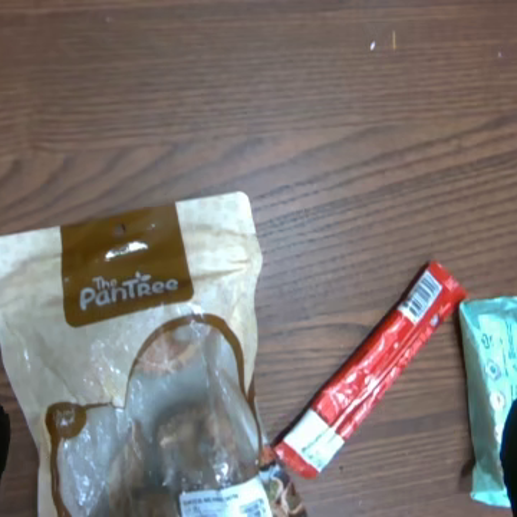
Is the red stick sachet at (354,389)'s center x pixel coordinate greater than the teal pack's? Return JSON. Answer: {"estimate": "no"}
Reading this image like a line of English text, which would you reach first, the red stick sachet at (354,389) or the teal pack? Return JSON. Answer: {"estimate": "the red stick sachet"}
